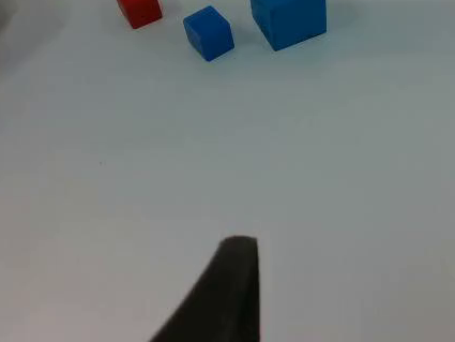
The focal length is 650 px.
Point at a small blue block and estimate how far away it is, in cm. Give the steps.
Pixel: (207, 31)
Edge pixels: (198, 10), (220, 54)
Size in pixels = sqrt((220 - 198)^2 + (54 - 10)^2) = 49 px
Actual size: about 4.0 cm
Depth = focal length * actual size / size in pixels = 650 * 4.0 / 49 = 53.1 cm
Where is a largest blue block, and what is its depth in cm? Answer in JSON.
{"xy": [287, 2], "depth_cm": 51.3}
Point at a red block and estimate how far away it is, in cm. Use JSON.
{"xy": [137, 2], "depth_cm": 55.8}
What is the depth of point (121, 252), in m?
0.433
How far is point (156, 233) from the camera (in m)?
0.441
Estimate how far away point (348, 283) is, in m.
0.409
